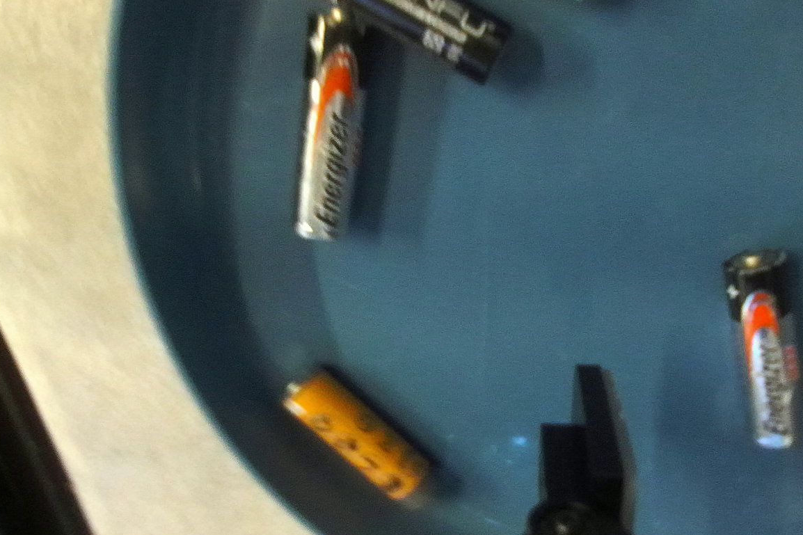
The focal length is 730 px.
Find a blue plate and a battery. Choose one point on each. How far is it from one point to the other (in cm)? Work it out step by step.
Blue plate: at (702, 122), depth ≈ 16.6 cm
Battery: at (758, 268), depth ≈ 17.0 cm
Offset in the image plane ≈ 3.6 cm
Depth offset = 17.0 − 16.6 = 0.4 cm
Distance = √(offset in the image plane² + depth offset²) = √(3.6² + 0.4²) = 3.6 cm
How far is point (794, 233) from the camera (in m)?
0.175
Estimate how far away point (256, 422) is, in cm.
19.6
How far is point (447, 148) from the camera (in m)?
0.174
